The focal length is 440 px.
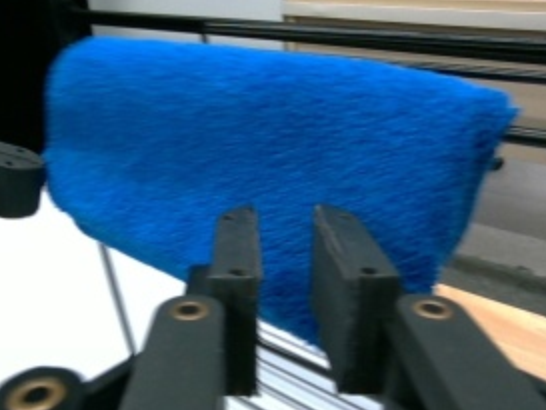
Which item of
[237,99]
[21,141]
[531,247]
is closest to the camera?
[237,99]

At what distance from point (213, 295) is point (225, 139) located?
0.08 m

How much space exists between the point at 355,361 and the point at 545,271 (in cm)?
153.6

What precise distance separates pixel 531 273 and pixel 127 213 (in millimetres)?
1478

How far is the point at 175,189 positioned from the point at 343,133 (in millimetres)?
61

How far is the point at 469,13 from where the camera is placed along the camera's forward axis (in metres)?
1.12

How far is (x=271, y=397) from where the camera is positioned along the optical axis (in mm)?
338

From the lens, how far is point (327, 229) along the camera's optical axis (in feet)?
0.31

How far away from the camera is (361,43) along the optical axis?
1017 millimetres

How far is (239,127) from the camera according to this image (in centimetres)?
14.0

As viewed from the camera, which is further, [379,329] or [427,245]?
[427,245]

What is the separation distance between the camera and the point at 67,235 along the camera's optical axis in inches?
20.47

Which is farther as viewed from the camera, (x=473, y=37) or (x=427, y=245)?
(x=473, y=37)

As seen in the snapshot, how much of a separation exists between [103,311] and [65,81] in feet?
1.00

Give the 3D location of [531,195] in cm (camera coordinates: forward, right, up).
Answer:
(171.8, 98.2, 3.7)

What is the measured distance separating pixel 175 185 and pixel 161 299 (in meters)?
0.30

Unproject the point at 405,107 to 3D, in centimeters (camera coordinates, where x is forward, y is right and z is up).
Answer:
(12.4, 3.7, 2.7)

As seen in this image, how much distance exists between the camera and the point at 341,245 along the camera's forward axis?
0.280 feet

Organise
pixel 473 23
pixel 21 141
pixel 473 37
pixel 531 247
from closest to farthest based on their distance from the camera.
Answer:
pixel 473 37, pixel 473 23, pixel 531 247, pixel 21 141

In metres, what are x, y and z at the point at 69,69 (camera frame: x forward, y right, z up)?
(0.163, -0.079, 0.052)

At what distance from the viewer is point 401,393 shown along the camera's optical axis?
0.07 metres

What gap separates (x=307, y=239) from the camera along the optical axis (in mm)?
115

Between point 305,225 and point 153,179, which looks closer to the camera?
point 305,225
